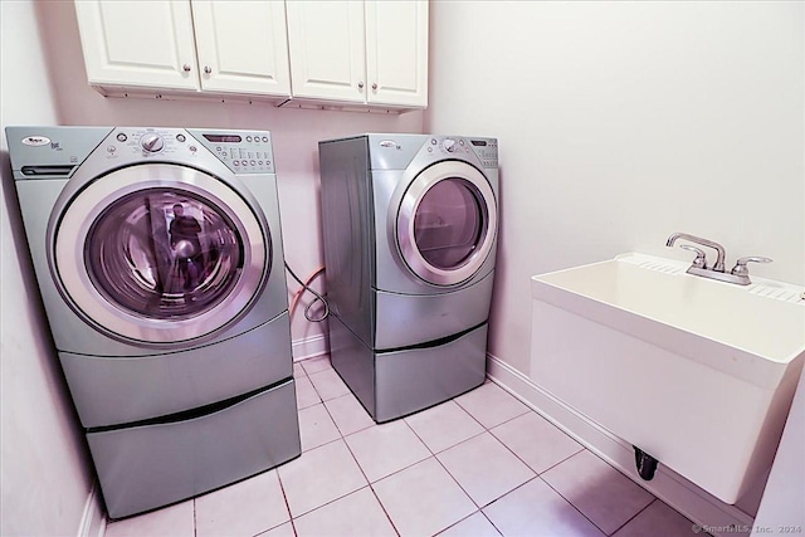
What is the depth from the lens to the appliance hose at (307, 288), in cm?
228.7
